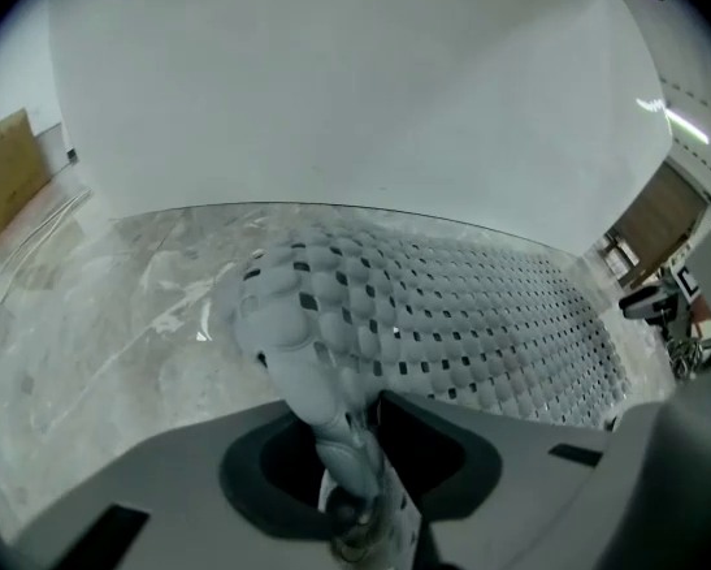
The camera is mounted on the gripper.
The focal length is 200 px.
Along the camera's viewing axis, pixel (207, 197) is 24.5 cm out.
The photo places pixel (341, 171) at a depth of 26.2 cm.
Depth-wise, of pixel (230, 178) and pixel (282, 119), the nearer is pixel (282, 119).
